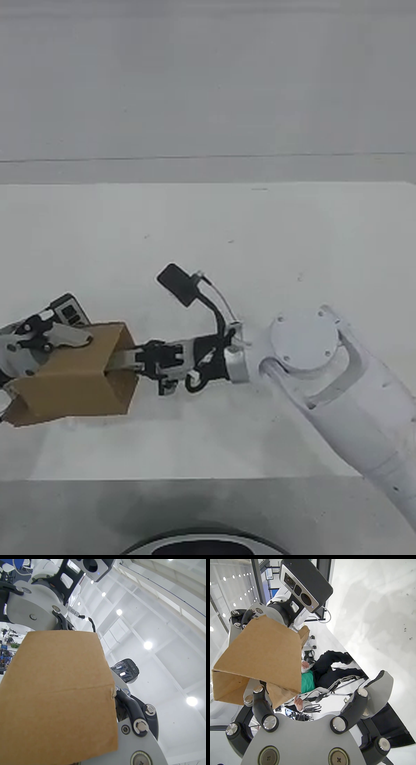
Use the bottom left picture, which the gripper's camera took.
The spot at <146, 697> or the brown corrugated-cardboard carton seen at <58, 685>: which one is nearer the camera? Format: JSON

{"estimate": "brown corrugated-cardboard carton seen at <58, 685>"}

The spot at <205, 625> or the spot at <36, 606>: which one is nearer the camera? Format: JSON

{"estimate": "spot at <36, 606>"}

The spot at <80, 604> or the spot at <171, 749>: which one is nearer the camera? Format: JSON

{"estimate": "spot at <171, 749>"}

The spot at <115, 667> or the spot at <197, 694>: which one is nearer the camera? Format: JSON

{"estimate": "spot at <115, 667>"}

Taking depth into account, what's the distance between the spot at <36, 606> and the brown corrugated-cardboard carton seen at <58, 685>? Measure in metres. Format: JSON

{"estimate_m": 0.11}

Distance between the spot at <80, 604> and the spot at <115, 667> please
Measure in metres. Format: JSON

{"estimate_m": 8.98}

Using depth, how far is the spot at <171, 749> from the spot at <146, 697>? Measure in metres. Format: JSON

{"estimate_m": 2.55}

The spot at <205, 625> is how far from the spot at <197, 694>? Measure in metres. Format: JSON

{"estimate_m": 2.66}

